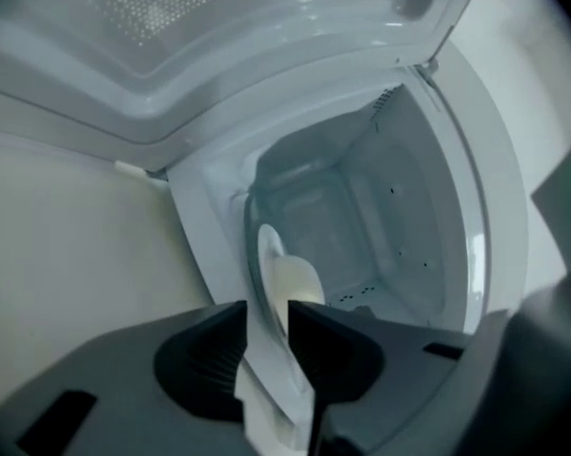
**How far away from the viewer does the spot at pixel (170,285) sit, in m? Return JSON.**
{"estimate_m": 0.095}

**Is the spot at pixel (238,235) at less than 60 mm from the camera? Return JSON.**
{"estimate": false}

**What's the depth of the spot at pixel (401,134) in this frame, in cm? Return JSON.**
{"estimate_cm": 12.2}

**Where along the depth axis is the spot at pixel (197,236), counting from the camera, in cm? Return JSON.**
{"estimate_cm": 11.0}

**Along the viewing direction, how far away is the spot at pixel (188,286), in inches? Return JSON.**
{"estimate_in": 4.4}

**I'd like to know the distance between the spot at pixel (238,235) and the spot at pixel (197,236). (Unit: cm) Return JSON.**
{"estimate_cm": 3.5}

